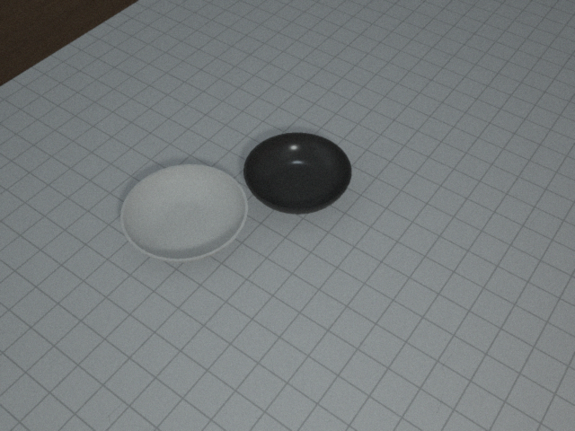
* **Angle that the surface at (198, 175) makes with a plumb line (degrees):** 35
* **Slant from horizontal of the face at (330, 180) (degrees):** 30
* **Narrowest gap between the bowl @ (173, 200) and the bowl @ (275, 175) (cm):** 0.6
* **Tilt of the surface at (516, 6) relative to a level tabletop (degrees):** 0
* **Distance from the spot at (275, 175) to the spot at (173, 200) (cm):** 12.6
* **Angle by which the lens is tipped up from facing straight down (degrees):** 40
